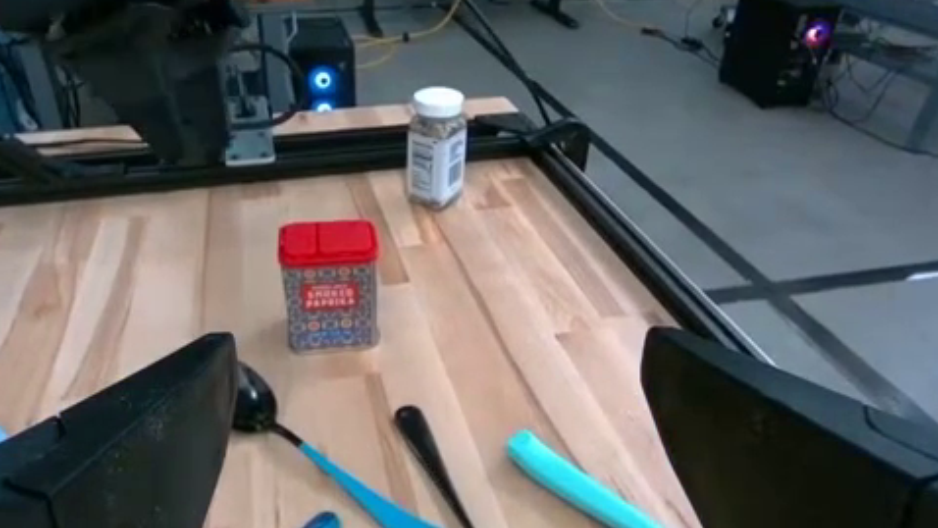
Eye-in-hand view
Please say whether the paprika tin near (x=330, y=250) lies to the right of the robot's hand.
no
How far back from the lens is the paprika tin near (x=330, y=250)?
41.4cm
